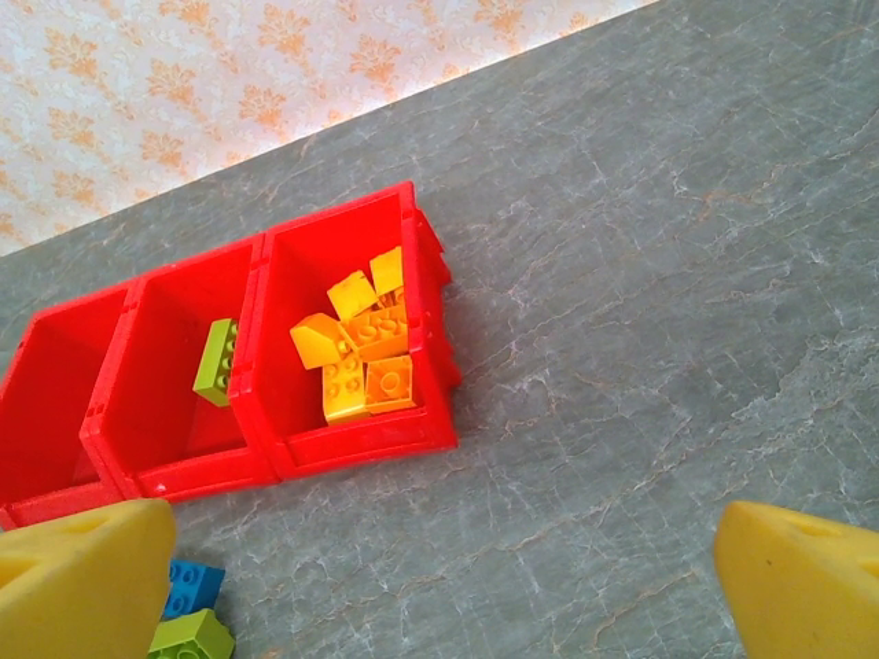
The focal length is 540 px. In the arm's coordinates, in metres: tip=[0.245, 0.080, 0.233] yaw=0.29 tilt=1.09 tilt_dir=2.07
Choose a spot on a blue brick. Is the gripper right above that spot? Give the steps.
Blue brick: at (197, 582)
Spot straight below the gripper: (616, 629)
Error right in the picture ≈ -0.250 m
Error up in the picture ≈ 0.032 m
Picture right, in the arm's axes = (cos(yaw), sin(yaw)) = (cos(0.29), sin(0.29)) = (0.958, 0.286)
Picture up, in the arm's axes = (-sin(yaw), cos(yaw)) = (-0.286, 0.958)
Move = error right × picture right + error up × picture up = -0.250 × (0.958, 0.286) + 0.032 × (-0.286, 0.958) = (-0.249, -0.041) m
Target = tip + move = (0.245, 0.080) + (-0.249, -0.041) = (-0.004, 0.039) m
Distance to move = √((-0.249)² + (-0.041)²) = 0.252 m
Lined up (within 0.02 m)? 0.252 ≥ 0.02, so no
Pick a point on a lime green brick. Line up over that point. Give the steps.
Lime green brick: at (197, 634)
Spot straight below the gripper: (616, 629)
Error right in the picture ≈ -0.229 m
Error up in the picture ≈ 0.002 m
Picture right, in the arm's axes = (cos(yaw), sin(yaw)) = (cos(0.29), sin(0.29)) = (0.958, 0.286)
Picture up, in the arm's axes = (-sin(yaw), cos(yaw)) = (-0.286, 0.958)
Move = error right × picture right + error up × picture up = -0.229 × (0.958, 0.286) + 0.002 × (-0.286, 0.958) = (-0.220, -0.064) m
Target = tip + move = (0.245, 0.080) + (-0.220, -0.064) = (0.025, 0.016) m
Distance to move = √((-0.220)² + (-0.064)²) = 0.229 m
Lined up already (within 0.02 m)? 0.229 ≥ 0.02, so no
